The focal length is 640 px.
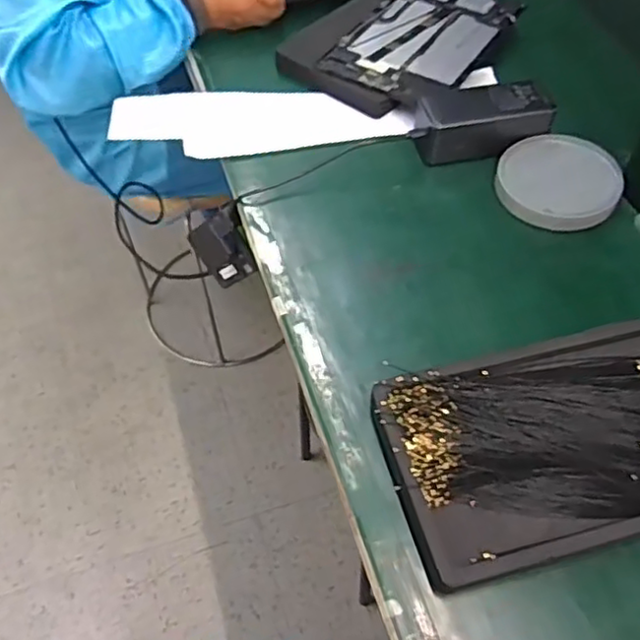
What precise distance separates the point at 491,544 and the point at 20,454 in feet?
3.614

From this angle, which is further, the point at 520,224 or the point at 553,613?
the point at 520,224

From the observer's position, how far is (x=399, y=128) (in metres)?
0.676

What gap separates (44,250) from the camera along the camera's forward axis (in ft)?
5.023

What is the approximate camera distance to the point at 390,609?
1.316 ft

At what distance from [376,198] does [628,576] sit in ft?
1.271

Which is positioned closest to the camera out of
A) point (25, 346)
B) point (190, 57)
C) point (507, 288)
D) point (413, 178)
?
point (507, 288)

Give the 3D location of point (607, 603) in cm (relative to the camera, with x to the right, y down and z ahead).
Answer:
(18.6, 18.4, 40.6)

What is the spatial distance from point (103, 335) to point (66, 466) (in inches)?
13.18

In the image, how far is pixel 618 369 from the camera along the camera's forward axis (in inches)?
19.30

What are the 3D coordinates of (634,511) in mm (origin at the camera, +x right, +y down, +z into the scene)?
(211, 129, 424)

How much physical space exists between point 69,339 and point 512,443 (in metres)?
1.171

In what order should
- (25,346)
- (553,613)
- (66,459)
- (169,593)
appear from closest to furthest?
(553,613), (169,593), (66,459), (25,346)

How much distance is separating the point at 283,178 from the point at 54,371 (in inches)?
36.52

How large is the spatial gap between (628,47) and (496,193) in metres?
0.355

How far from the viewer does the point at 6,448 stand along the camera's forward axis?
1.257 metres

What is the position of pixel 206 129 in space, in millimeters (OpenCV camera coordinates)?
(-118, -196, 677)

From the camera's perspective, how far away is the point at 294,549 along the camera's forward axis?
1132 mm

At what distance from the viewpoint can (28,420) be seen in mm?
1292

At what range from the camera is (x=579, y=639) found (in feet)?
1.291

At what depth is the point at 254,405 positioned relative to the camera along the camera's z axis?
4.289 ft

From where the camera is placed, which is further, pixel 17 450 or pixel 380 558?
pixel 17 450

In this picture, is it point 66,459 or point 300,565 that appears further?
point 66,459
